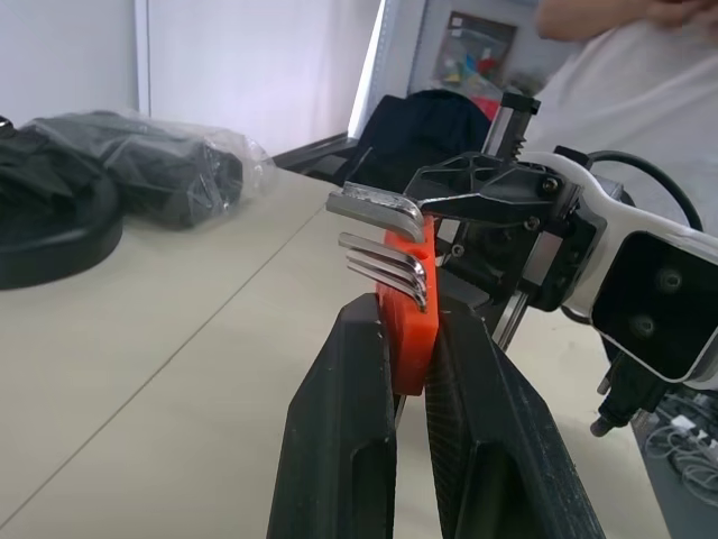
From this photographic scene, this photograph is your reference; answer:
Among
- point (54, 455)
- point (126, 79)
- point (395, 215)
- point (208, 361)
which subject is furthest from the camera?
point (126, 79)

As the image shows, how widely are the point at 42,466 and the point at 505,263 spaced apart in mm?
271

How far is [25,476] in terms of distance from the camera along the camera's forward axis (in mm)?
245

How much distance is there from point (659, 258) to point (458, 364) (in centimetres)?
11.7

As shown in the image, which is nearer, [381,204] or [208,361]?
[381,204]

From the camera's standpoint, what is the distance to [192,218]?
0.490 m

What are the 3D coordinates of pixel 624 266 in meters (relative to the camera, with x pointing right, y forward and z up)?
(0.092, 0.156, 0.003)

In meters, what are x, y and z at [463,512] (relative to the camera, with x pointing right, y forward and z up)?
(0.015, 0.064, -0.034)

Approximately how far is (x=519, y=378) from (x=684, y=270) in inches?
4.30

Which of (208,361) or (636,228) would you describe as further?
(208,361)

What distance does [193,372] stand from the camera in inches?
13.20

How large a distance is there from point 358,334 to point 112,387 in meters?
0.295

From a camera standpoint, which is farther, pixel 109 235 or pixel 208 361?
pixel 109 235

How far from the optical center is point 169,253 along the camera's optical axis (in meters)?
0.470

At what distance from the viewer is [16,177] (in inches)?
15.28

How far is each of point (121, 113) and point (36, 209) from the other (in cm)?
28.1

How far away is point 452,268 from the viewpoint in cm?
17.4

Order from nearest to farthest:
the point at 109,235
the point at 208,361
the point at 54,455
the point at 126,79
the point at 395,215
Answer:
the point at 395,215 → the point at 54,455 → the point at 208,361 → the point at 109,235 → the point at 126,79

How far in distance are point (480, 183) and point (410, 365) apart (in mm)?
86

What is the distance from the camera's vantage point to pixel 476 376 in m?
0.067

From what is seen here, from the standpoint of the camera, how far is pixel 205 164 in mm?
502

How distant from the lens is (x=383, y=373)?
67 millimetres

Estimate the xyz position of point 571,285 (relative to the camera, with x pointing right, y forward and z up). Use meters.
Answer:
(0.077, 0.162, -0.004)
